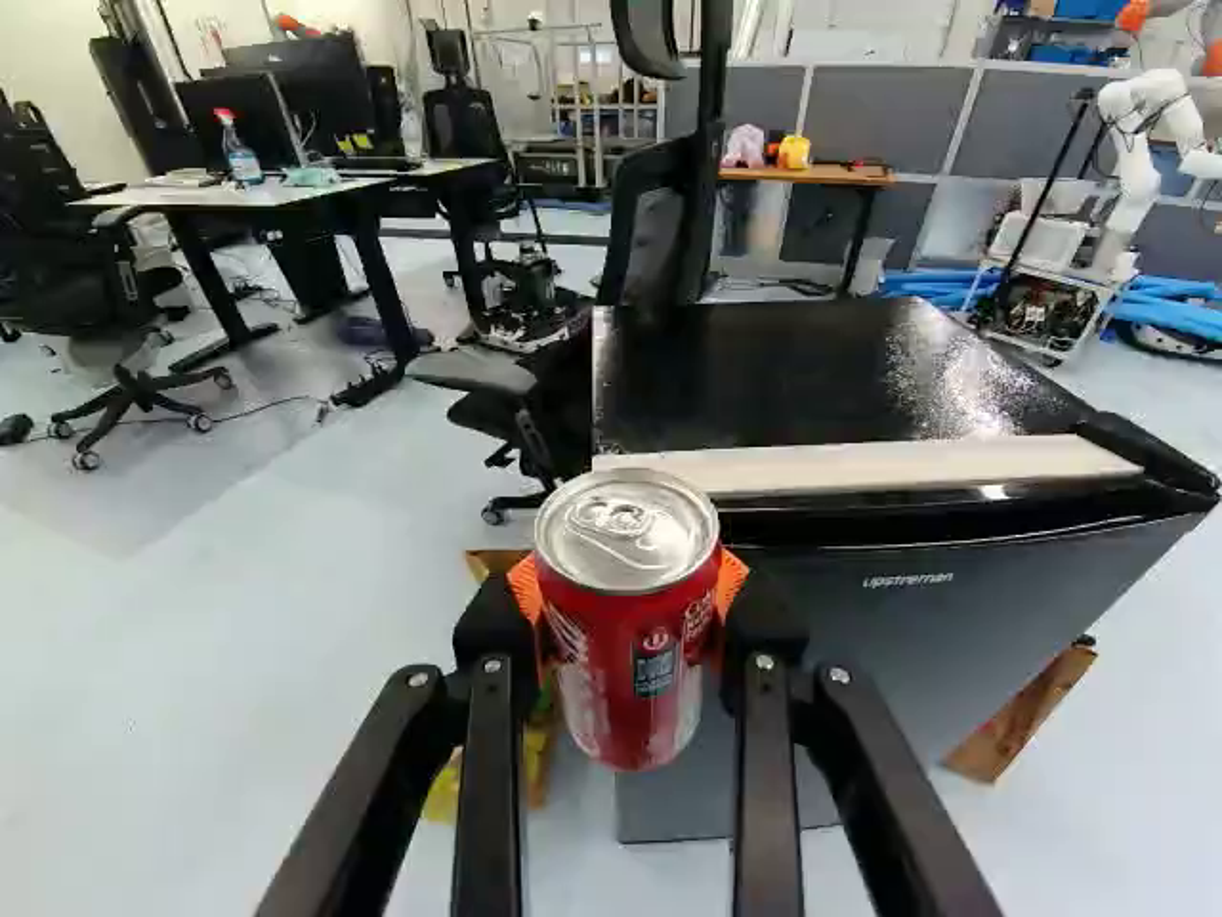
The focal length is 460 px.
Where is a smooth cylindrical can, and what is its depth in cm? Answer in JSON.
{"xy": [629, 669], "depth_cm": 14.0}
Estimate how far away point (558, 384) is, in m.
0.784
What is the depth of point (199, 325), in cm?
267.9
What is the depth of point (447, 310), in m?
2.878
